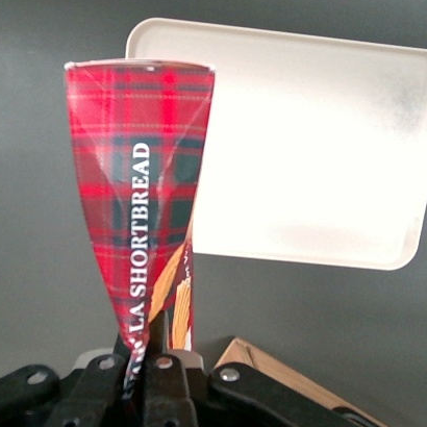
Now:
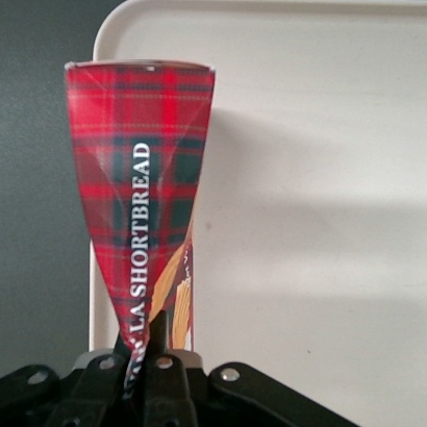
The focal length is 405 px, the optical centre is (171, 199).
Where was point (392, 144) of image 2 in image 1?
[270, 102]
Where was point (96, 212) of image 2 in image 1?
moved
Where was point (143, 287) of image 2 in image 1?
moved
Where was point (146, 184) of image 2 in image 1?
moved
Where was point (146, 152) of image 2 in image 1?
moved
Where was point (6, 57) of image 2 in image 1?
[80, 43]
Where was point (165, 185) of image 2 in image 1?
moved
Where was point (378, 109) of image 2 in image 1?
[264, 84]
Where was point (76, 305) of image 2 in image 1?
hidden
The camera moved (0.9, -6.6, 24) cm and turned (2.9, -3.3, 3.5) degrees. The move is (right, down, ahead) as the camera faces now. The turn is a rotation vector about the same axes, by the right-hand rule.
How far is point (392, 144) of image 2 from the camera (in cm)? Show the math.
Match in image 1: (270, 102)
Lens distortion: small
Without the rotation = (270, 102) rotated by (-2.9, 3.3, -3.5) degrees = (288, 116)
Parallax in x = 288 - 392 = -104 px
Pixels from centre = 288 - 171 = 117 px
Depth = (focal length * move right - pixels from centre * move ahead) / parallax = (405 * 0.9 - 117 * 24) / (-104) = (364.5 - 2808) / (-104) = -2443.5 / (-104) = 23.5 cm
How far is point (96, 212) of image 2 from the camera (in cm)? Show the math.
Match in image 1: it moved, so can't triangulate
Estimated depth ≈ 11.6 cm
